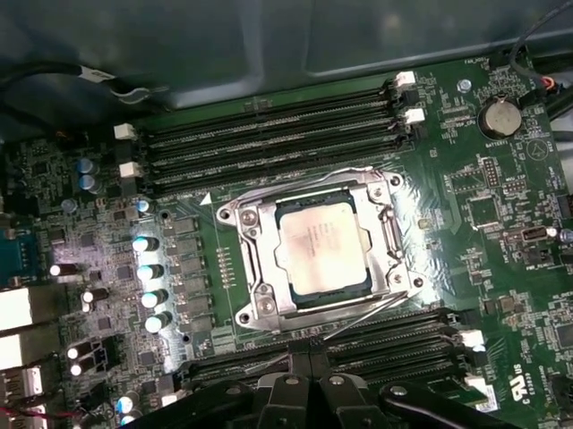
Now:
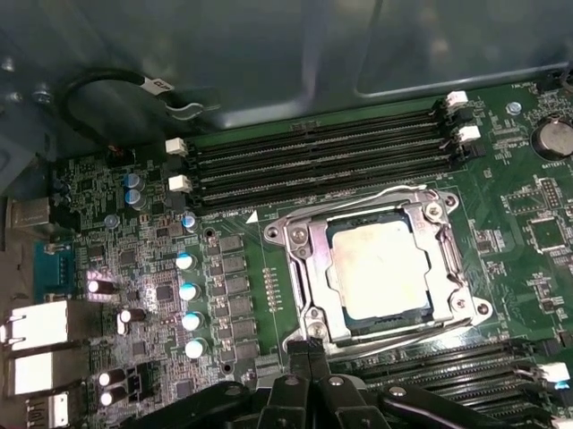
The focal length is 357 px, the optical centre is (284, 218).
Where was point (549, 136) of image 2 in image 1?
[494, 116]
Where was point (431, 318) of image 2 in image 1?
[369, 292]
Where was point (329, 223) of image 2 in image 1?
[278, 205]
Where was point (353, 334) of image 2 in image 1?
[298, 308]
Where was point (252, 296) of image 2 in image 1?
[206, 274]
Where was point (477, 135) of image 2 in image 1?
[421, 118]
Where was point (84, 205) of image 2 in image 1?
[40, 189]
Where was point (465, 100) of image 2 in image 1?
[412, 81]
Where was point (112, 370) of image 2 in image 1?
[80, 344]
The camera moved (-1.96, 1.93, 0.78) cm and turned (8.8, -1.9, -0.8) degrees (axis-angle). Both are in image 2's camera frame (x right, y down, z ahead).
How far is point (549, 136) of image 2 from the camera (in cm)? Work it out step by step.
Same point in image 1: (494, 116)
Lens distortion: small
With the camera's turn undone = (494, 116) rotated by (-8.8, 1.9, 0.8) degrees = (504, 175)
Disparity in x = 504 - 549 = -45 px
Pixels from centre = 504 - 284 = 220 px
Depth = (focal length * move right - pixels from centre * move ahead) / disparity = (357 * (-1.96) - 220 * 0.78) / (-45) = (-699.72 - 171.6) / (-45) = -871.32 / (-45) = 19.4 cm
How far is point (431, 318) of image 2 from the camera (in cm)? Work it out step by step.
Same point in image 1: (369, 292)
Lens distortion: small
With the camera's turn undone = (369, 292) rotated by (-8.8, 1.9, 0.8) degrees = (384, 354)
Disparity in x = 384 - 431 = -47 px
Pixels from centre = 384 - 284 = 100 px
Depth = (focal length * move right - pixels from centre * move ahead) / disparity = (357 * (-1.96) - 100 * 0.78) / (-47) = (-699.72 - 78) / (-47) = -777.72 / (-47) = 16.5 cm
